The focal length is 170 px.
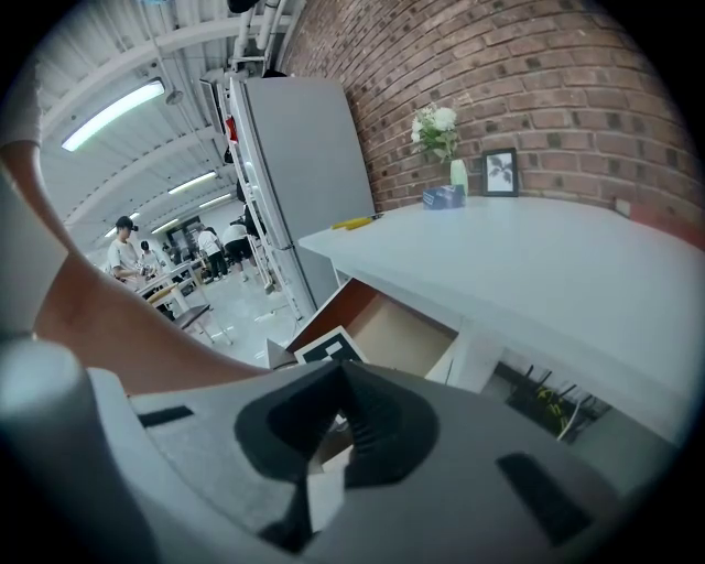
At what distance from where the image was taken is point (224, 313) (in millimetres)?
1867

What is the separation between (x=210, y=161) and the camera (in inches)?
99.60

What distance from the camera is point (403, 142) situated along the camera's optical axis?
1.929 ft

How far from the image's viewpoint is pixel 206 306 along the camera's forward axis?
1.08m

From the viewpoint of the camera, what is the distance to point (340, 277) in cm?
41.2

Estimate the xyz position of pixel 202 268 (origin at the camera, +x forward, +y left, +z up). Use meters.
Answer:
(3.430, 3.578, 0.339)

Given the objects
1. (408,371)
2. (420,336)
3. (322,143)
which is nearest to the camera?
(408,371)

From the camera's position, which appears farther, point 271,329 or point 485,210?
point 271,329

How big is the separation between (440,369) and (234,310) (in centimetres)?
228.9

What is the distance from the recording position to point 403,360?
0.29 meters

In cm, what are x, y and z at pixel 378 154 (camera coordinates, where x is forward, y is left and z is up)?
(73.6, -17.3, 66.0)

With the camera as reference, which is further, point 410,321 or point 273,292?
point 273,292

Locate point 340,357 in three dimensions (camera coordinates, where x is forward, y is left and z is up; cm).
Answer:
(16.9, 0.4, -8.1)

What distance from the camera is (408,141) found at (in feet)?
1.86

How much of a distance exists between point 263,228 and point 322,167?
64.4 centimetres

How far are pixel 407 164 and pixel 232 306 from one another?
2387 mm

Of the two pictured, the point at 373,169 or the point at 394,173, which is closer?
the point at 394,173

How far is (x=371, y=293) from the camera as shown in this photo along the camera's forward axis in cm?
45.4

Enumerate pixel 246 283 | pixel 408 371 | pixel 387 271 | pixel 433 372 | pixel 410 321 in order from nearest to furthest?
pixel 387 271
pixel 433 372
pixel 408 371
pixel 410 321
pixel 246 283

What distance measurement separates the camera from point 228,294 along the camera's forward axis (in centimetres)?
244.4

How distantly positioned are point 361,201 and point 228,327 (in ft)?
5.80

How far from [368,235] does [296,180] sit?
60.0 cm

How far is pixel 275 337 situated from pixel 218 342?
2.292 feet
